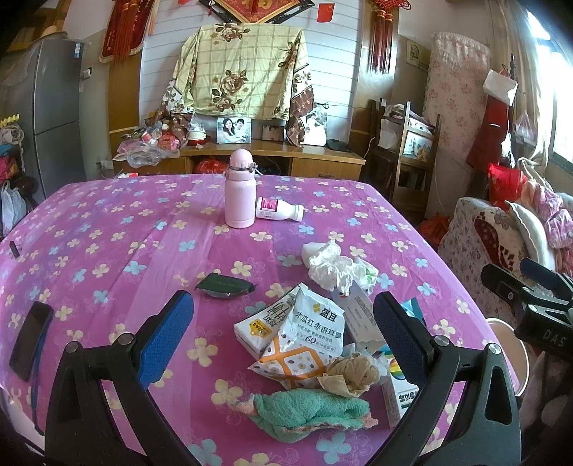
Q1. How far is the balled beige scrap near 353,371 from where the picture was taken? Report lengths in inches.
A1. about 6.9 inches

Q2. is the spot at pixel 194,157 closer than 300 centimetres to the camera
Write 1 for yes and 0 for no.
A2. 1

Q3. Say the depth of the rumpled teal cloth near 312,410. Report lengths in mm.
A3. about 152 millimetres

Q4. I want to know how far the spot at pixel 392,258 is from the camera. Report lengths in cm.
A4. about 43.5 centimetres

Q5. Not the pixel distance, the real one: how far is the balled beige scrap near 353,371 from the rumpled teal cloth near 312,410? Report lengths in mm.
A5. about 55 millimetres

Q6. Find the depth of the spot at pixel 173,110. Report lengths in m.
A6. about 1.183 metres

